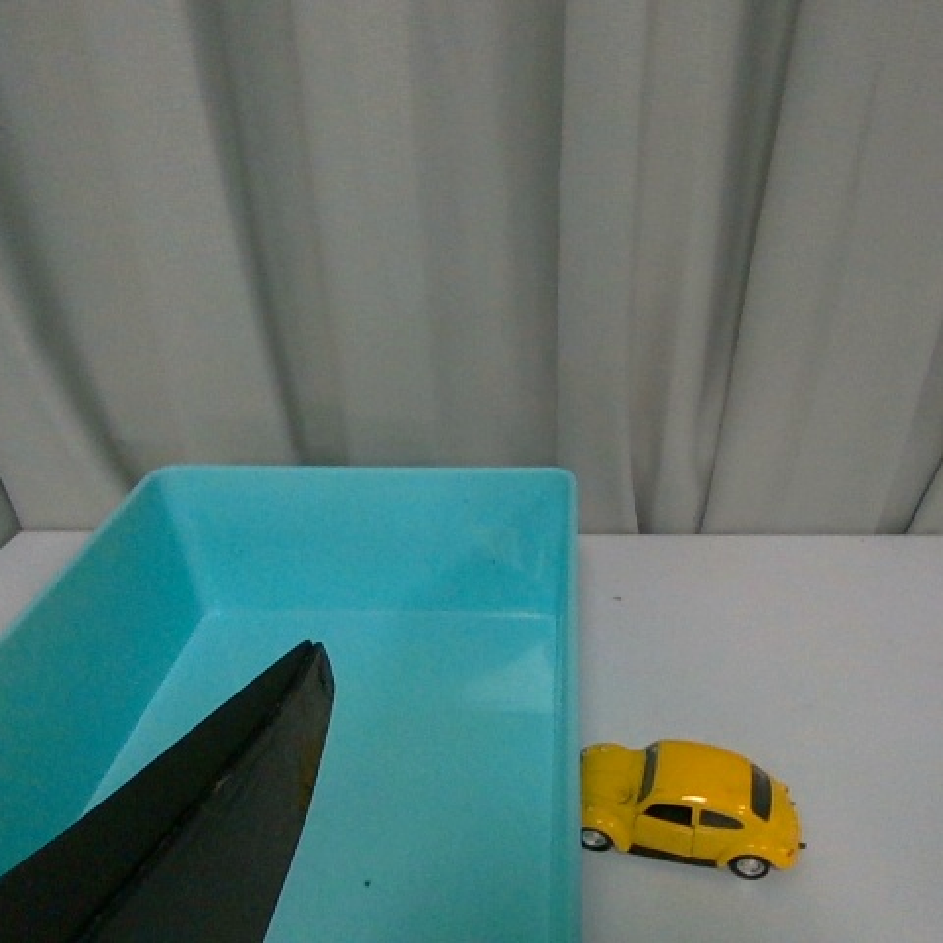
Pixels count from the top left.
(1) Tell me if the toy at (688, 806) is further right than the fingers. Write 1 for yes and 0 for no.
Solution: 1
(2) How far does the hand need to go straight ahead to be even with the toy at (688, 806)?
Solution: About 5.8 in.
